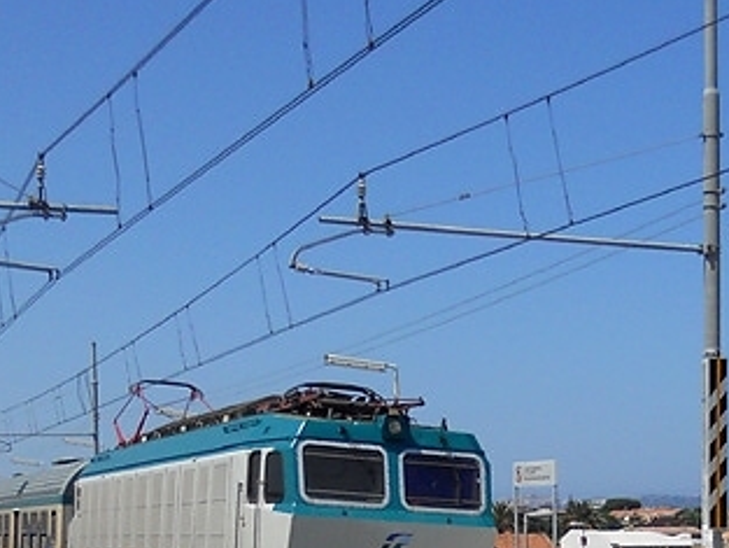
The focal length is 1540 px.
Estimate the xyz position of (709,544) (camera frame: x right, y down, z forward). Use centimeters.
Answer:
(441, 349, 2006)

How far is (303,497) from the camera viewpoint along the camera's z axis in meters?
15.4

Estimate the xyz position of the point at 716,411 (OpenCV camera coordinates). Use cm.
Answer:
(449, 179, 2020)

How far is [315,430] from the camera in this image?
15783mm

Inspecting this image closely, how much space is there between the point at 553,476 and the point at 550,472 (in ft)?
0.35

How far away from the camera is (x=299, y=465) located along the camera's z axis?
609 inches

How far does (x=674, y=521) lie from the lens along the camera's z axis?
240ft

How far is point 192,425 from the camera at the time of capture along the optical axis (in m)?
19.2

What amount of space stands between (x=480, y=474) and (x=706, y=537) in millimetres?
4618

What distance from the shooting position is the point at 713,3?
65.9 ft

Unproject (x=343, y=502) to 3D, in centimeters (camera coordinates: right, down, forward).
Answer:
(-21, 233, 1563)

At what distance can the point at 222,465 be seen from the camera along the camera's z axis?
54.8 ft

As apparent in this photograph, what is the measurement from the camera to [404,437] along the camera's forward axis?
16.5 meters

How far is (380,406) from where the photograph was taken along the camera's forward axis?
55.9ft
